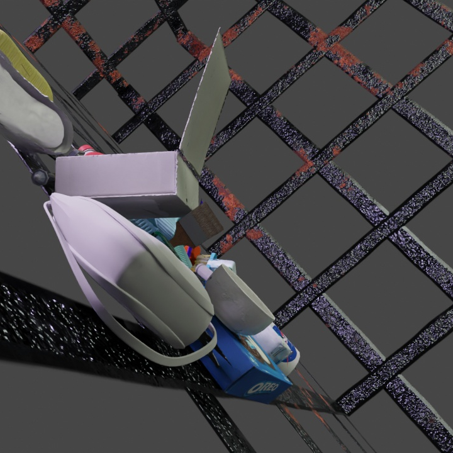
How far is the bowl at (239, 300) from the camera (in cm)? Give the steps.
Opposite edges: (212, 272), (265, 328)
Real size ~ 10.5 cm
Apparent size = sqrt((265 - 212)**2 + (328 - 272)**2) = 77 px
Focal length ~ 580 px
Distance = focal length * real size / apparent size = 580 * 10.5 / 77 = 79.1 cm
